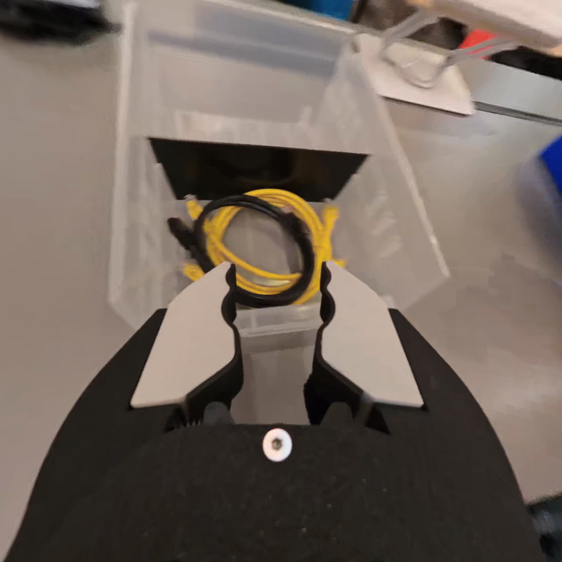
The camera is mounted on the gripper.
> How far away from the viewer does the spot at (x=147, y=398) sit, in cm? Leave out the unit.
6.1
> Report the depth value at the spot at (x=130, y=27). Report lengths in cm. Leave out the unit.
17.8
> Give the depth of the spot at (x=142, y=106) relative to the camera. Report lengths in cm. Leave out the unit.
18.5
